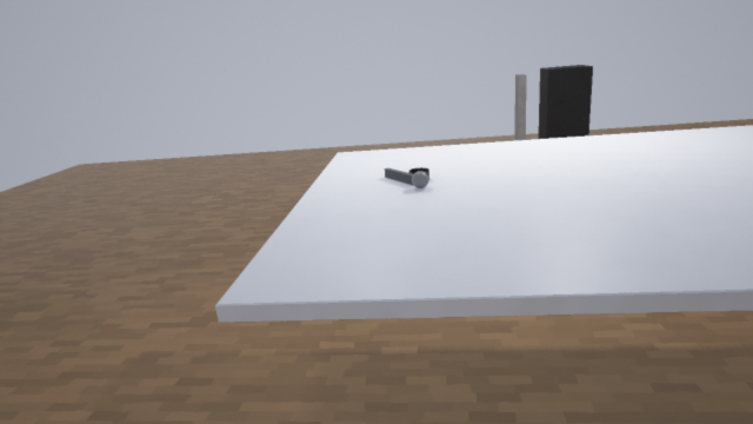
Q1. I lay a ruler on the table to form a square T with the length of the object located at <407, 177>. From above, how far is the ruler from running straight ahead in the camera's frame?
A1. 55 deg

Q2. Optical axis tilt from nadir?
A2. 71 deg

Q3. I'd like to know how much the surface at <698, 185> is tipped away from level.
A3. 0 deg

